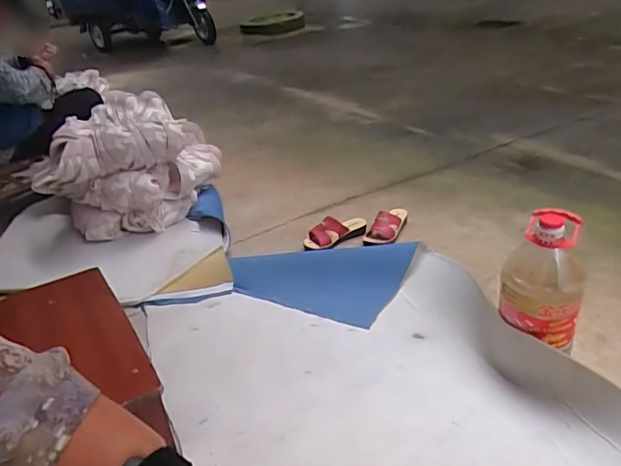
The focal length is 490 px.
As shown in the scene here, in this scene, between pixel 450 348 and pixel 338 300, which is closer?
pixel 450 348

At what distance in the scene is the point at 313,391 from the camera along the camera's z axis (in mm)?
1015

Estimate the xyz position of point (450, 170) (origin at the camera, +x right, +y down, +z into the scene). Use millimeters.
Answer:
(547, -244, 1874)

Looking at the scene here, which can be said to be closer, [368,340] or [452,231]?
[368,340]

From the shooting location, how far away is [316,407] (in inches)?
38.50

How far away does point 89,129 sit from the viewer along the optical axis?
5.164 ft

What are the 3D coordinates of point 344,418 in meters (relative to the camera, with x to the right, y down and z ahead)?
(0.066, 0.362, 0.949)

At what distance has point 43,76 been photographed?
5.663ft

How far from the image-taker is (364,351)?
3.635 ft

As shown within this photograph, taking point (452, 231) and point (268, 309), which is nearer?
point (268, 309)

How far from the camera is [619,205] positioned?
5.087 feet

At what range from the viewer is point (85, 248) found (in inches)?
65.38

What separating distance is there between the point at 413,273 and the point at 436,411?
420 mm

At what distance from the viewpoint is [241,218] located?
5.661 ft

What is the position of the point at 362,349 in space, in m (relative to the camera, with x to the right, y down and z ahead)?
(0.120, 0.267, 1.112)

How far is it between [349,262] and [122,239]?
80.4 centimetres

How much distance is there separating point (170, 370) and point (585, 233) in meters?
1.197

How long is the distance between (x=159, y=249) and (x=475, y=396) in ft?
3.522

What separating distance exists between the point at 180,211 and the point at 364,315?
0.786 m

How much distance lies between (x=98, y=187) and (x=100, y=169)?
0.070 meters

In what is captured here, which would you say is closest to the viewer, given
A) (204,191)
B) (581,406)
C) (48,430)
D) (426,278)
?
(48,430)

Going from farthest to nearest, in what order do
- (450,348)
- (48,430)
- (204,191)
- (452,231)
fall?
(204,191)
(452,231)
(450,348)
(48,430)

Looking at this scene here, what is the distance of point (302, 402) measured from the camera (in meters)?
0.990
